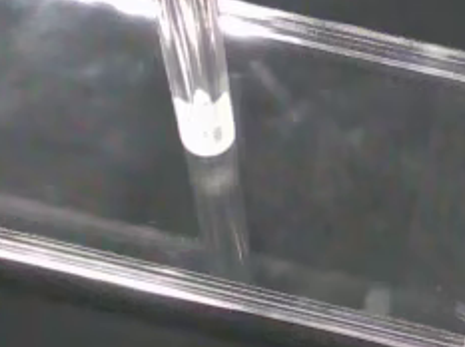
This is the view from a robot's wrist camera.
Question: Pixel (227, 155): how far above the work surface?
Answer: 0.000 m.

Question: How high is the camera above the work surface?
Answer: 0.319 m.

